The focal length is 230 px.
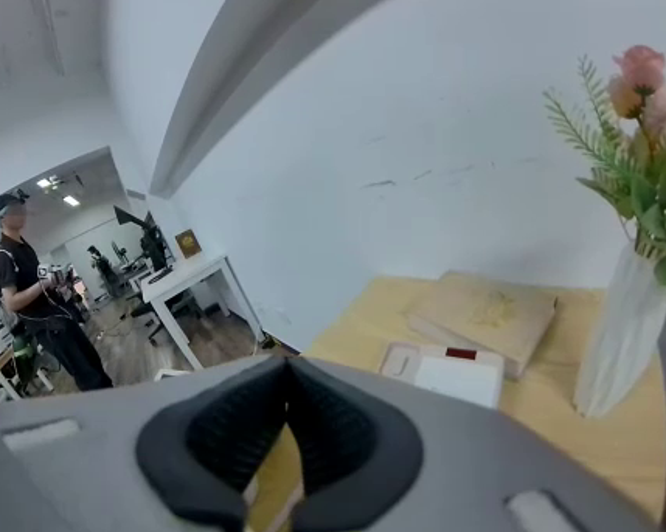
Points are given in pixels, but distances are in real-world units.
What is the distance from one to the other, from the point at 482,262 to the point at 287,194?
0.60 metres

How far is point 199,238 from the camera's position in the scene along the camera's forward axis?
182.6cm

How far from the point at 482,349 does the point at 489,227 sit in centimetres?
23.9

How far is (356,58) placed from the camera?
38.3 cm

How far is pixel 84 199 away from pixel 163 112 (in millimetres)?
4811

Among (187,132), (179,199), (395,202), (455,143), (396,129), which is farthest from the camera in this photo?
(179,199)

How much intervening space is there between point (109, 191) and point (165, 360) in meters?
4.01

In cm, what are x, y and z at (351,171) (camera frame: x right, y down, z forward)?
(5.2, -23.5, 56.1)

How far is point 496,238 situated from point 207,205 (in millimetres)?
1466

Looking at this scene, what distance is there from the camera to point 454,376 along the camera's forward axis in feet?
0.93

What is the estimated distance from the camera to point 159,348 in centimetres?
222.2

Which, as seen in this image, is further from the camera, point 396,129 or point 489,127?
point 396,129

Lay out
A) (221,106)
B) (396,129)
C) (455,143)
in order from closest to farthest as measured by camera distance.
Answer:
(455,143), (396,129), (221,106)

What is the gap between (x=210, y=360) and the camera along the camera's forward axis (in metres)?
1.79

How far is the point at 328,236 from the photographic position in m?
0.75

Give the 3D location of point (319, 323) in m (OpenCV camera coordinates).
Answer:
(-0.062, 0.274, 1.112)

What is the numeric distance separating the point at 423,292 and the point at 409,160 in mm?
300

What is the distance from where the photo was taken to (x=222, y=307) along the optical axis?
7.798 feet

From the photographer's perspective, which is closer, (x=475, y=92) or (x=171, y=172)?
(x=475, y=92)

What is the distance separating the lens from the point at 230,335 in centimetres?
204.7

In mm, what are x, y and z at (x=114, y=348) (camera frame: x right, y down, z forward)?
(-3146, 1349, 2497)

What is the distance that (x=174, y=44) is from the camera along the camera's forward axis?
16.81 inches

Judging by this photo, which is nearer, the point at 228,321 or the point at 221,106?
the point at 221,106
